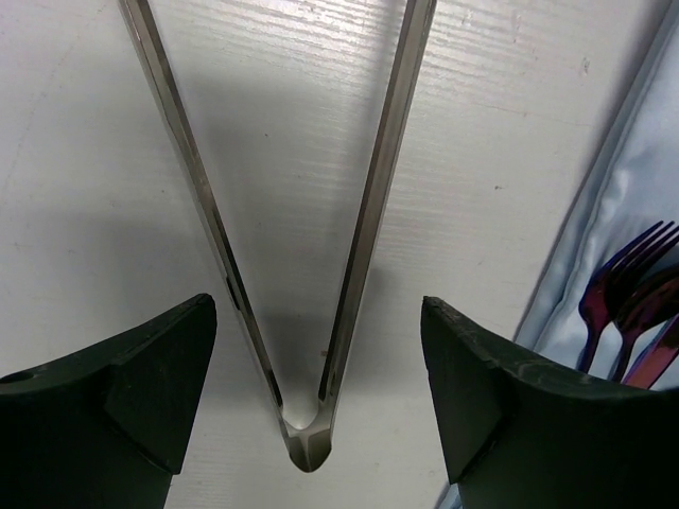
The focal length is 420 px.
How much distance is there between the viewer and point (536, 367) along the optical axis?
0.269ft

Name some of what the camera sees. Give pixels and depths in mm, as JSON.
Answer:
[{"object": "white table", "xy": [521, 117], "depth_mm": 153}]

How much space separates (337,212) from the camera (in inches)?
6.26

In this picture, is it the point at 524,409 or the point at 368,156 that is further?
the point at 368,156

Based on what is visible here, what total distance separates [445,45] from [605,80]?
0.064 metres

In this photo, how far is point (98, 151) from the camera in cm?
13.9

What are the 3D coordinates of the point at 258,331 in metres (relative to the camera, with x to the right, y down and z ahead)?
(-0.031, 0.031, 0.176)

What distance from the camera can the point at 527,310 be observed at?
0.190 meters

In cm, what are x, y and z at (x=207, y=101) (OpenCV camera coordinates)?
(-4.1, -5.2, 13.7)

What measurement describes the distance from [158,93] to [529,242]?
0.154 meters

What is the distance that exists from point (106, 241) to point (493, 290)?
0.521 ft

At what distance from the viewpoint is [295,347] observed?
18.2cm

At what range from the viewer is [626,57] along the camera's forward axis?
149mm

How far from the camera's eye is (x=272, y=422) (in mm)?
198

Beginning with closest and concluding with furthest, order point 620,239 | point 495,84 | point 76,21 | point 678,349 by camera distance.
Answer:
1. point 76,21
2. point 495,84
3. point 620,239
4. point 678,349

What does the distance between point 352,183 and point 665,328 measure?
0.178m

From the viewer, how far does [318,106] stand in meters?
0.142

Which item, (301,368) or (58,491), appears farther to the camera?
(301,368)
